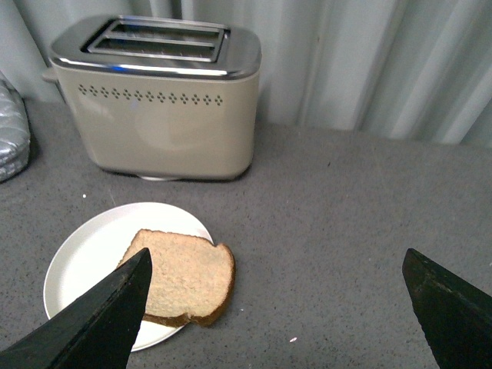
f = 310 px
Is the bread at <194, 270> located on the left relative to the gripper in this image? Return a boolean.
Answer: true
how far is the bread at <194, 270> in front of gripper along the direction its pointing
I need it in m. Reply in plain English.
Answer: In the pointing direction, the distance still to close between the jaws and the bread at <194, 270> is 0.167m.
